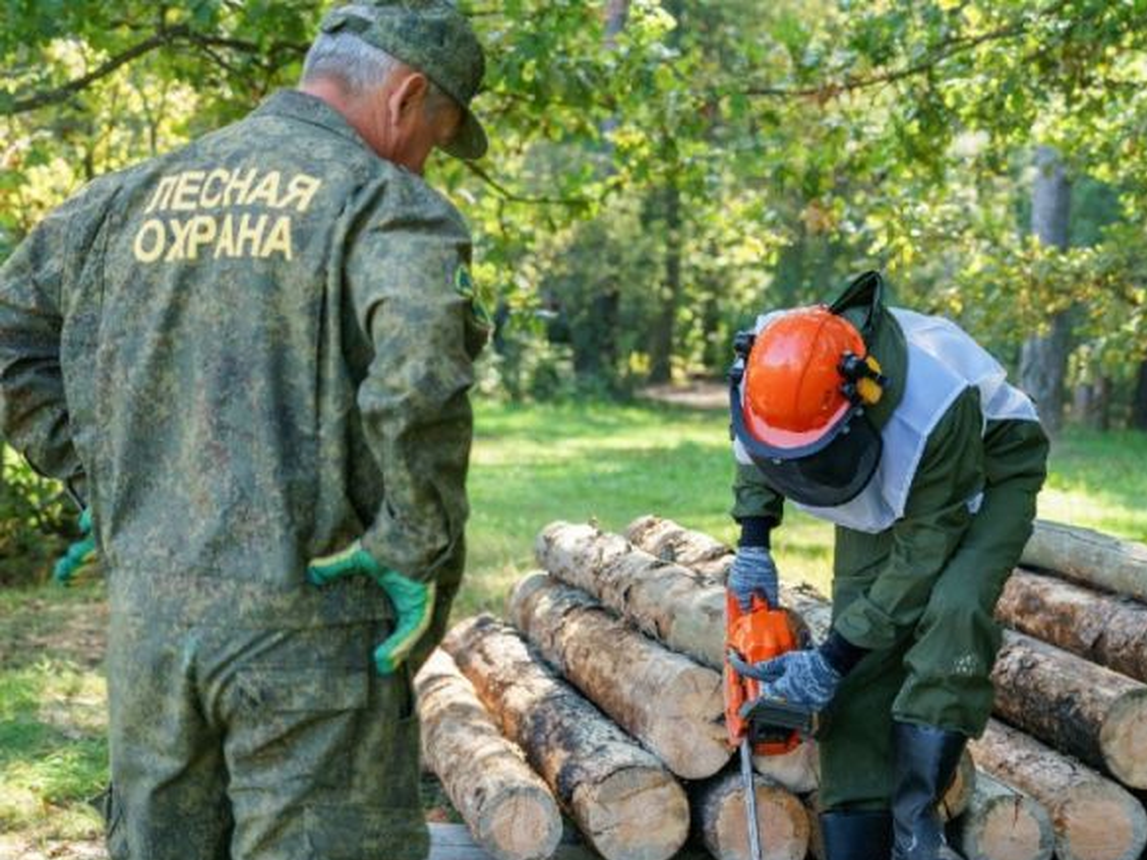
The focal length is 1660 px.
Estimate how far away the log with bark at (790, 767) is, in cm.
572.7
